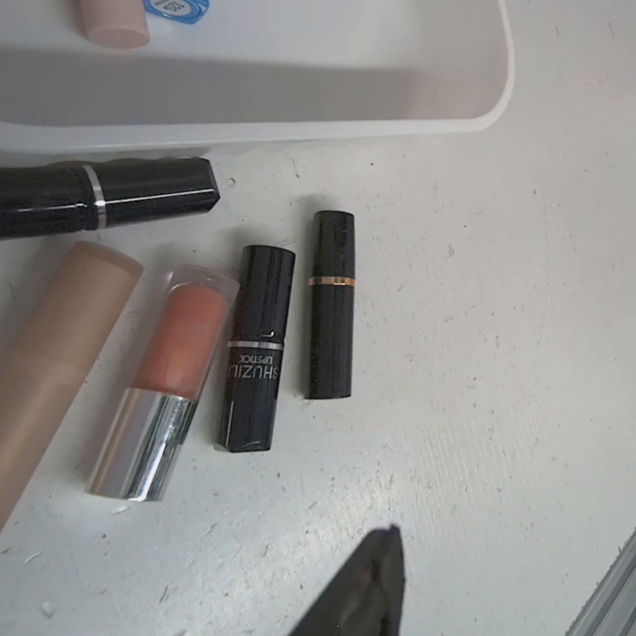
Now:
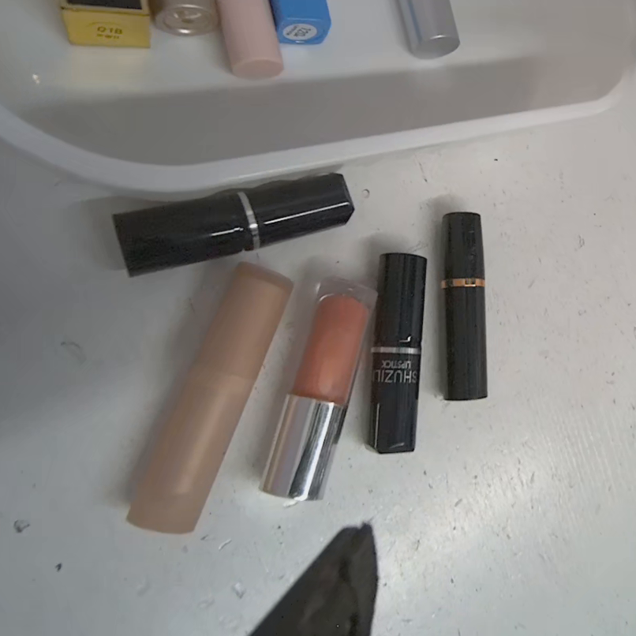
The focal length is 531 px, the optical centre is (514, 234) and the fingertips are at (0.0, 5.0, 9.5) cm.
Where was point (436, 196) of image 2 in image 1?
[308, 193]
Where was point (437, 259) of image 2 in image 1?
[305, 256]
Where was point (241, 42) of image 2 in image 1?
[99, 6]
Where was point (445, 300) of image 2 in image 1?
[312, 297]
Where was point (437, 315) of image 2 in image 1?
[302, 312]
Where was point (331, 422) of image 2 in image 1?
[178, 418]
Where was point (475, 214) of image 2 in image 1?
[349, 214]
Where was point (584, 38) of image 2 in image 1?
[466, 59]
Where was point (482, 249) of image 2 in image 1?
[354, 250]
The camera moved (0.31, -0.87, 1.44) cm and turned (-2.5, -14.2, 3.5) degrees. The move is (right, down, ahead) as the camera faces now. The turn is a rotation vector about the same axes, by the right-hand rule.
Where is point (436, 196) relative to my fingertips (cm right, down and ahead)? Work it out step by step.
Match in image 1: (308, 193)
Lens distortion: small
Corrected for the turn = (308, 193) rotated by (2.5, 14.2, -3.5) degrees = (446, 181)
Disparity in y = 181 - 196 = -15 px
Pixels from centre = 181 - 234 = -53 px
Depth = (focal length * move down - pixels from centre * move ahead) / disparity = (531 * (-0.87) - (-53) * 1.44) / (-15) = (-461.97 - (-76.32)) / (-15) = -385.65 / (-15) = 25.7 cm
Right of the camera = (x - centre x) * depth / focal length = (436 - 514) * 25.7 / 531 = -3.8 cm
Down from the camera = (y - centre y) * depth / focal length = (196 - 234) * 25.7 / 531 = -1.8 cm
Offset = (right, down, depth) - fingertips = (-3.8, -1.8, 25.7) - (0.0, 5.0, 9.5) = (-3.8, -6.8, 16.2) cm
Between the fingers? no
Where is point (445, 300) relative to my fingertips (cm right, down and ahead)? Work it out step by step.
Match in image 1: (312, 297)
Lens distortion: small, but non-square pixels can throw off triangulation
Depth by eye ~ 24.8 cm
Right of the camera ~ -3.2 cm
Down from the camera ~ 2.9 cm
Offset = (right, down, depth) - fingertips = (-3.2, 2.9, 24.8) - (0.0, 5.0, 9.5) = (-3.2, -2.1, 15.3) cm
Between the fingers? no
